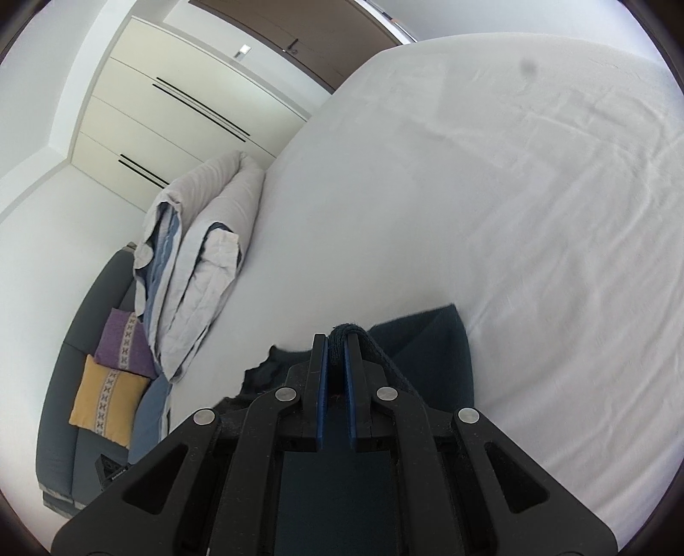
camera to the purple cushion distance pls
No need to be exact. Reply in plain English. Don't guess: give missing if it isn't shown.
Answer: Roughly 1.10 metres from the viewpoint.
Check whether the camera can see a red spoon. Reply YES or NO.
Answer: NO.
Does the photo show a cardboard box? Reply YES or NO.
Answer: NO.
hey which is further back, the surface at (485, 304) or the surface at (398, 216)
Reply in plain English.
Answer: That would be the surface at (398, 216).
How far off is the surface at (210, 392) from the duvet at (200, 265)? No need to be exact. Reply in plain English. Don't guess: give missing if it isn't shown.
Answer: Looks like 0.35 metres.
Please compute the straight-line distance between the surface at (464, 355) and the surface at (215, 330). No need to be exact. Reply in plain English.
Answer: The distance is about 0.70 metres.
